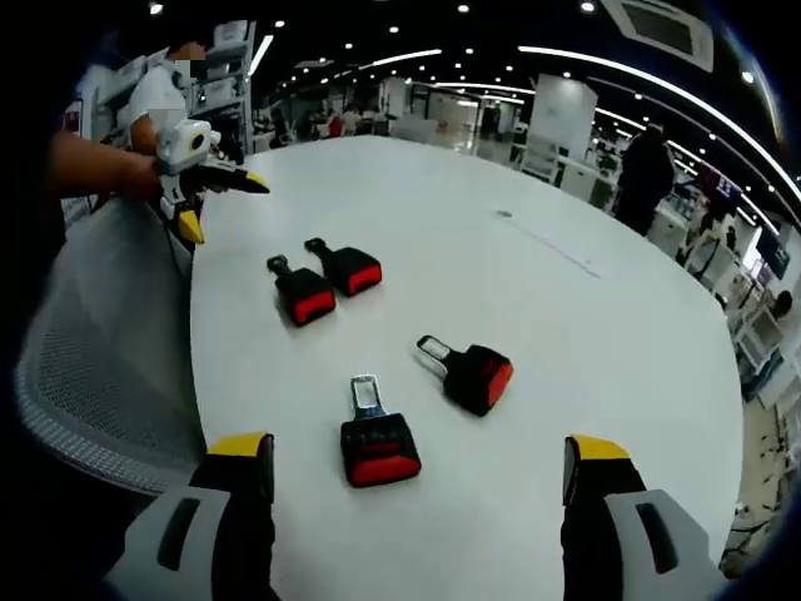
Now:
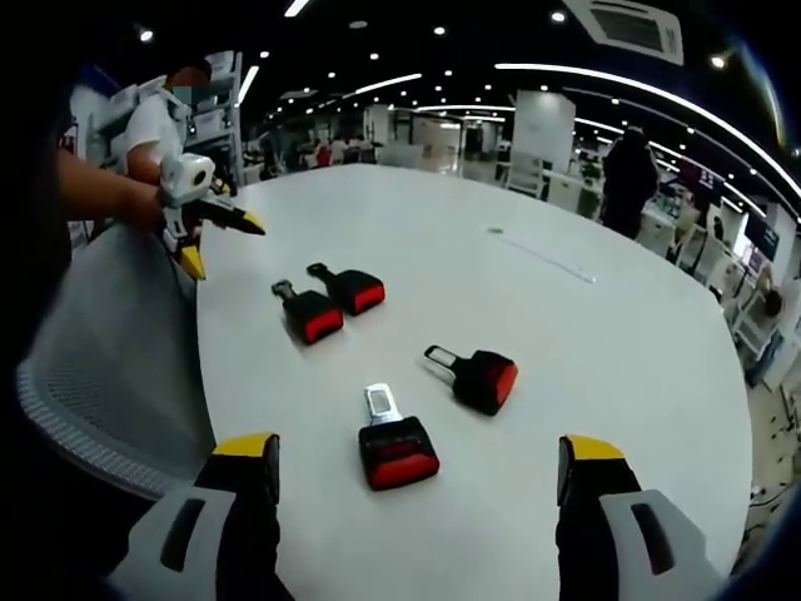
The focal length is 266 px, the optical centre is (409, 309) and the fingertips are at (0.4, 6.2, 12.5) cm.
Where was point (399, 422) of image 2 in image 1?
[384, 418]
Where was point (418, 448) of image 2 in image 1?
[401, 447]
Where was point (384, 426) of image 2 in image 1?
[368, 422]
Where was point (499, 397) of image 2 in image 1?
[491, 398]
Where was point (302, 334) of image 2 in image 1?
[293, 315]
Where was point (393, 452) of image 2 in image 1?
[375, 450]
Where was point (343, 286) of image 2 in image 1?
[339, 264]
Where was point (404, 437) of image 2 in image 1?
[388, 435]
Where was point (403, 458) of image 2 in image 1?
[385, 457]
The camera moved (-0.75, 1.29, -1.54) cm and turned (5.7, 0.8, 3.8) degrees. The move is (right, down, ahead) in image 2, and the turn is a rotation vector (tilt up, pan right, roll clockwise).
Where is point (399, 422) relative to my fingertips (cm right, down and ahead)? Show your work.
In image 1: (384, 418)
Lens distortion: small
With the camera's turn undone = (384, 418) rotated by (-5.7, -0.8, -3.8) degrees = (388, 452)
Parallax in y = 452 − 422 = 30 px
Pixels from centre = 452 − 309 = 143 px
Depth = (focal length × move down − pixels from centre × move ahead) ÷ parallax = (266 × 1.29 − 143 × (-1.54)) ÷ 30 = (343.14 − (-220.22)) ÷ 30 = 563.36 ÷ 30 = 18.8 cm
Right of the camera ≈ -0.7 cm
Down from the camera ≈ 8.5 cm
Offset = (right, down, depth) − fingertips = (-0.7, 8.5, 18.8) − (0.4, 6.2, 12.5) = (-1.1, 2.3, 6.3) cm
Between the fingers? no
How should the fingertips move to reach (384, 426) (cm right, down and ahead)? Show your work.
In image 1: (368, 422)
Lens distortion: small
With the camera's turn undone = (368, 422) rotated by (-5.7, -0.8, -3.8) degrees = (371, 458)
Parallax in y = 458 − 426 = 32 px
Pixels from centre = 458 − 309 = 149 px
Depth = (focal length × move down − pixels from centre × move ahead) ÷ parallax = (266 × 1.29 − 149 × (-1.54)) ÷ 32 = (343.14 − (-229.46)) ÷ 32 = 572.6 ÷ 32 = 17.9 cm
Right of the camera ≈ -1.8 cm
Down from the camera ≈ 8.5 cm
Offset = (right, down, depth) − fingertips = (-1.8, 8.5, 17.9) − (0.4, 6.2, 12.5) = (-2.2, 2.3, 5.4) cm
Between the fingers? no
